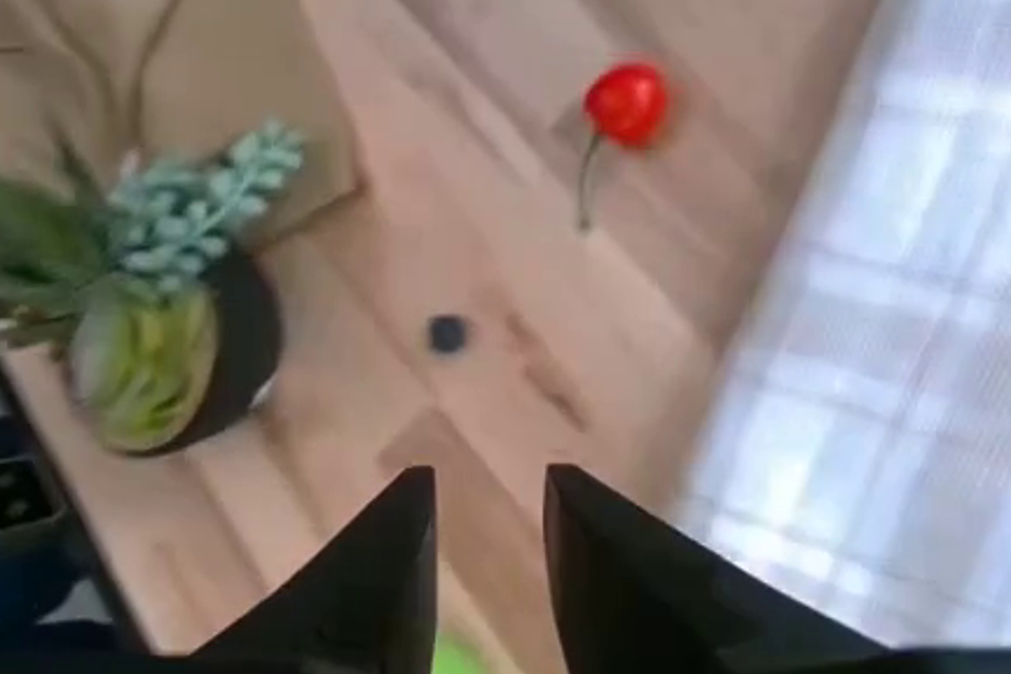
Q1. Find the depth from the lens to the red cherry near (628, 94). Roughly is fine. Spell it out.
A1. twenty-four centimetres

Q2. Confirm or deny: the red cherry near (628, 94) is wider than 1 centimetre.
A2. yes

